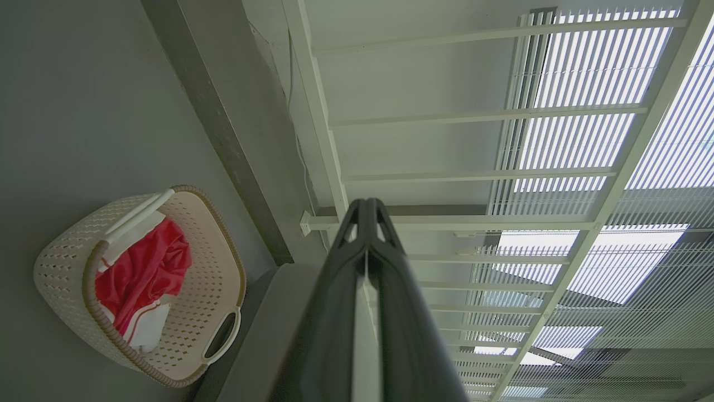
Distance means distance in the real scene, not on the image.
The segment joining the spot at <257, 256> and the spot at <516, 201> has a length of 0.979 m.
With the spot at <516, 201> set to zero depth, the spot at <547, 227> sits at -0.178 m.
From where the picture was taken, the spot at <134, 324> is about 0.403 m away.
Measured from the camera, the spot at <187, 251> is 0.506 m away.
